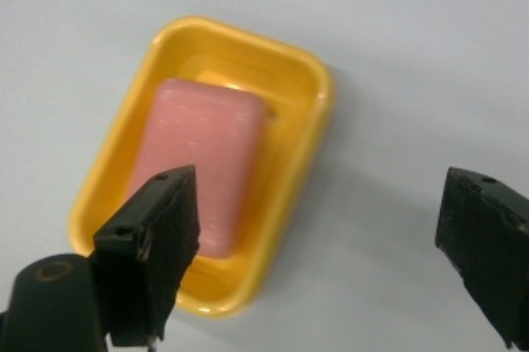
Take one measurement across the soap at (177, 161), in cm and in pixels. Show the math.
Physical size ≈ 5.0 cm
Endpoints: (140, 151), (246, 180)
Apparent size = √((246 − 140)² + (180 − 151)²) = 110 px
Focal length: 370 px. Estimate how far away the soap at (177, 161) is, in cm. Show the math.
Distance = focal length × physical size ÷ apparent size = 370 × 5.0 ÷ 110 = 16.8 cm
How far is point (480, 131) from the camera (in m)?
0.201
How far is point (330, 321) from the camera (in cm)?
19.0
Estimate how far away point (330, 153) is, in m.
0.204
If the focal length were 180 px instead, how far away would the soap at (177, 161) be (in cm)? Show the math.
Distance = focal length × physical size ÷ apparent size = 180 × 5.0 ÷ 110 = 8.2 cm
